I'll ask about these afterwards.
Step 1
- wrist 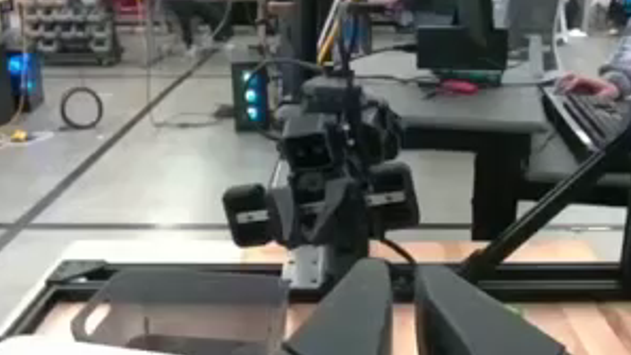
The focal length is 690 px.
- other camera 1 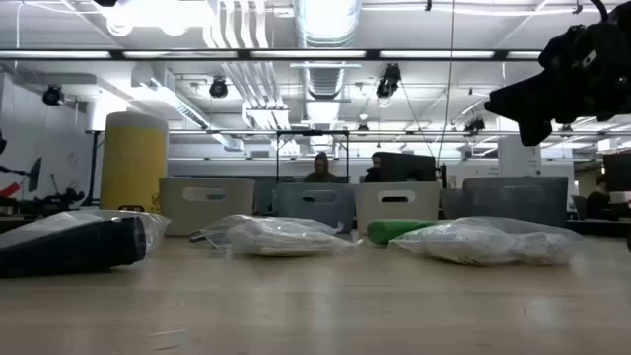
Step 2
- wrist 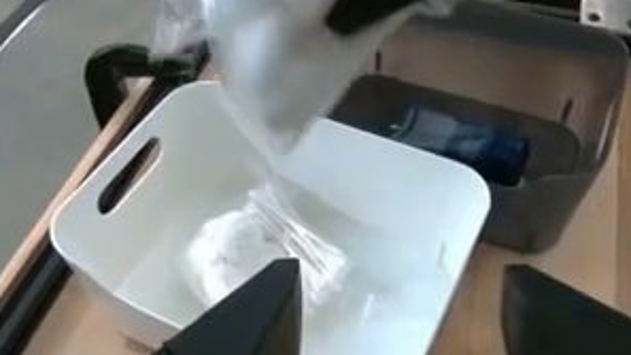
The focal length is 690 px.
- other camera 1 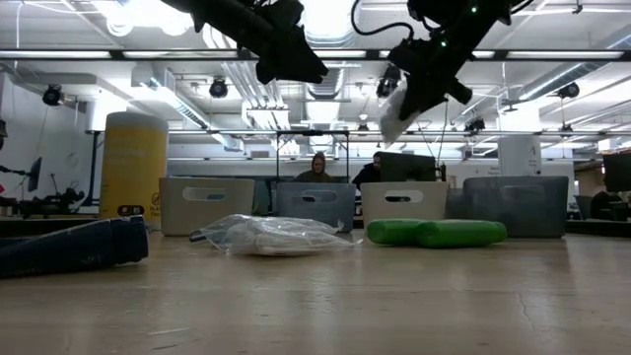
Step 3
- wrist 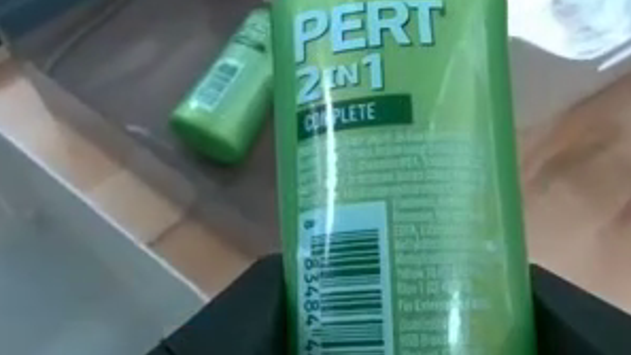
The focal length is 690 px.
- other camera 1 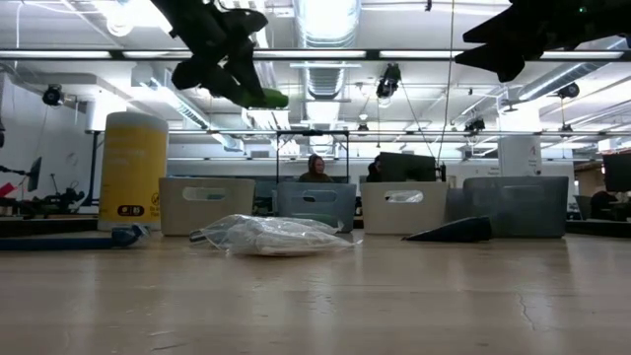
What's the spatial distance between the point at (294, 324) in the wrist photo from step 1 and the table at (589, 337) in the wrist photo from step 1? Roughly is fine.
280mm

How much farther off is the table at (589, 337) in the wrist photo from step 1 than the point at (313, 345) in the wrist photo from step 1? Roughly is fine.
562mm

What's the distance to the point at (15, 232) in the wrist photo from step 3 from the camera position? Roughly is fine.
308mm

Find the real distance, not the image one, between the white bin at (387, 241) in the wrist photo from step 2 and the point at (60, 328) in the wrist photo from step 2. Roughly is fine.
191mm

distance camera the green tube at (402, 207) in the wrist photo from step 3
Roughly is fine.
81mm

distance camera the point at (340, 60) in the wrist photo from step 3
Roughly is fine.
88mm

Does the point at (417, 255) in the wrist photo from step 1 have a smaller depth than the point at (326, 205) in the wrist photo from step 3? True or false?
false

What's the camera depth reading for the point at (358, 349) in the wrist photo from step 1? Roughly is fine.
75mm

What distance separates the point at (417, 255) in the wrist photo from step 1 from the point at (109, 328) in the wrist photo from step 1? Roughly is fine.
337mm

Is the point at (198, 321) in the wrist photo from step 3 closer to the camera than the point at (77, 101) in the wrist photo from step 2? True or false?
true

